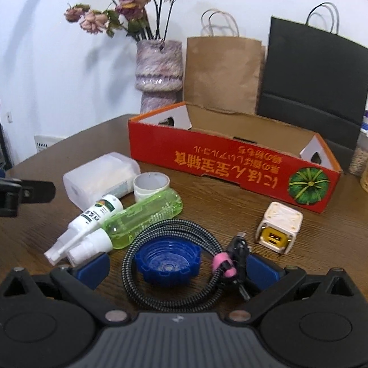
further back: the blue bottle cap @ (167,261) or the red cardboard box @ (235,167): The red cardboard box.
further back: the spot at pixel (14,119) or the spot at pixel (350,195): The spot at pixel (14,119).
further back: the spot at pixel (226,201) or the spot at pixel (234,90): The spot at pixel (234,90).
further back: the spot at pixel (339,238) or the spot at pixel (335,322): The spot at pixel (339,238).
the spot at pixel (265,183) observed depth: 0.279 m.
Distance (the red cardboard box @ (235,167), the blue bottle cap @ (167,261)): 0.177 m.
